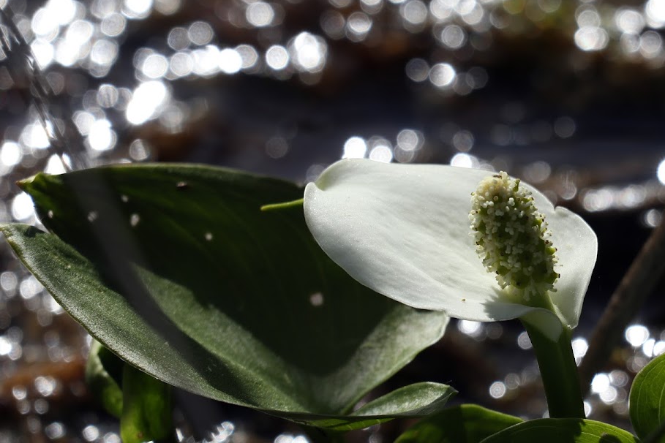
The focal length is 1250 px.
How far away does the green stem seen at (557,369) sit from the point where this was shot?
roughly 21.3 cm
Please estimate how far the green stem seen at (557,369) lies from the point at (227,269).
roughly 6.8 cm
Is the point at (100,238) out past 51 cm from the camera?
no
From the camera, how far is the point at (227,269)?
roughly 24.0 cm
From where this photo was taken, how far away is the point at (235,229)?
roughly 24.2 cm
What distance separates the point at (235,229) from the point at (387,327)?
roughly 3.5 cm
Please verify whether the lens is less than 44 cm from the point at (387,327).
yes
